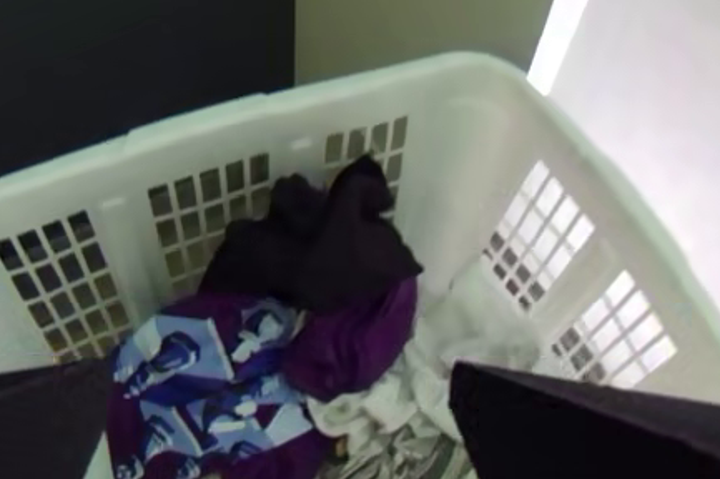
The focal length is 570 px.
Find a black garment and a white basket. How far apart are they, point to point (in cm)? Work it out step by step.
Black garment: pixel (321, 255), depth ≈ 39.3 cm
White basket: pixel (12, 276), depth ≈ 41.4 cm
Difference across the image ≈ 23.8 cm
Depth difference = 41.4 - 39.3 = 2.1 cm
Distance = √(difference across the image² + depth difference²) = √(23.8² + 2.1²) = 23.9 cm
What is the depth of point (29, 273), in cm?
42.2
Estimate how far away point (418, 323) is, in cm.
50.5
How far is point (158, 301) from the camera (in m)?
0.511
